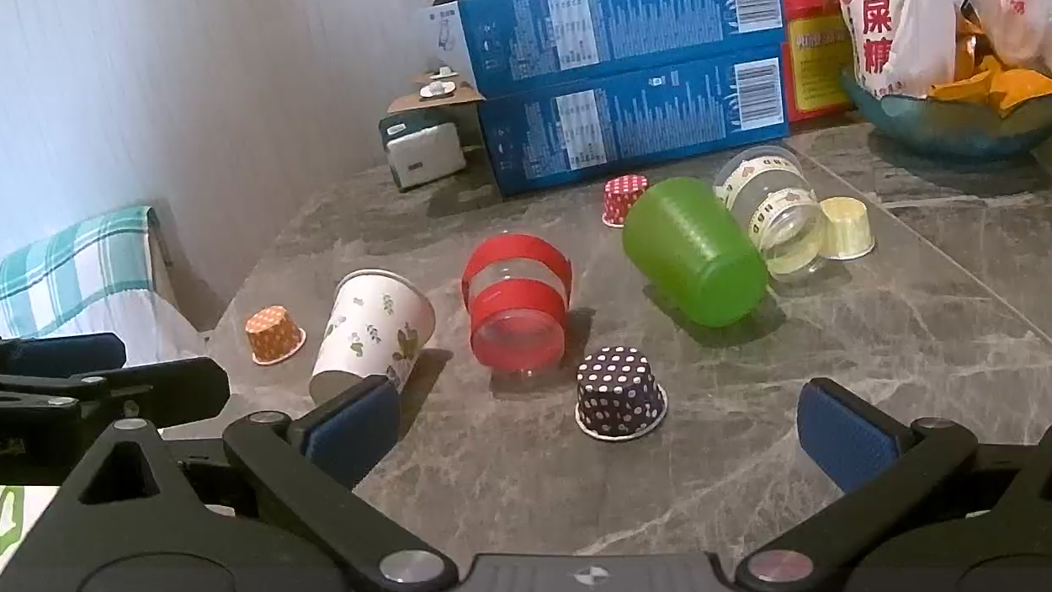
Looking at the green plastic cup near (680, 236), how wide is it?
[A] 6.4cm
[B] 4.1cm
[A]
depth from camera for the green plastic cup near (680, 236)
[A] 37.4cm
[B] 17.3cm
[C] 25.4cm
[A]
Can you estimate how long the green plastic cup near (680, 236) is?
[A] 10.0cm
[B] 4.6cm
[A]
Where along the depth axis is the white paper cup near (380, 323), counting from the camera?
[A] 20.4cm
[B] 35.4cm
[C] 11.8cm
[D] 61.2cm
[B]
